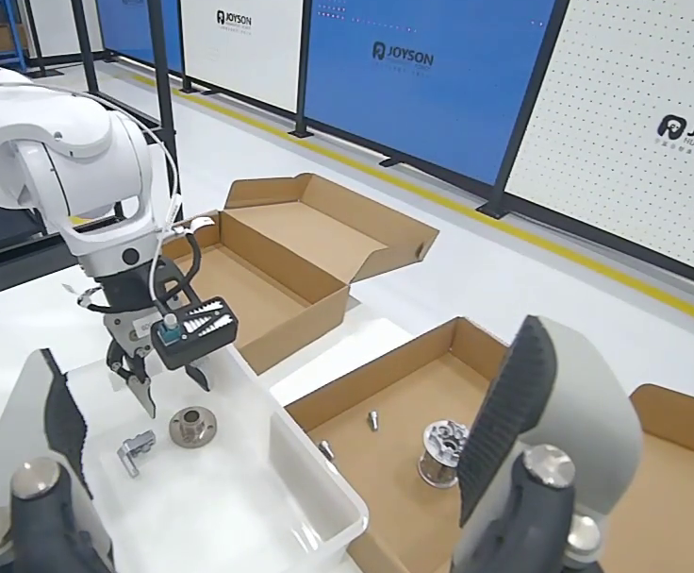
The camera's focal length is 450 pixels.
farther target (the spot at (110, 407), the blue panel located at (406, 58)) = blue panel located at (406, 58)
the spot at (541, 10) observed depth (metres) = 1.82
the spot at (270, 96) depth from viewpoint (metres) = 2.87
